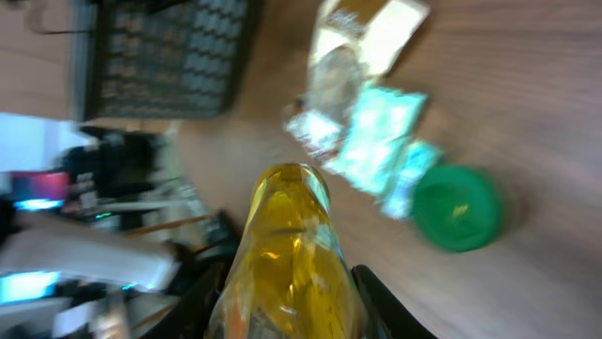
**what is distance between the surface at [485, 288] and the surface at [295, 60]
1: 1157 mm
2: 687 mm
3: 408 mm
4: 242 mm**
3

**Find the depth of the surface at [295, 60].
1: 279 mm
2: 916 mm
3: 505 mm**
3

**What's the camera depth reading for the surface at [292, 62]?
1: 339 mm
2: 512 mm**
2

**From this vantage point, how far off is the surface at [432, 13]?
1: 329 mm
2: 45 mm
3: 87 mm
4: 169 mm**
1

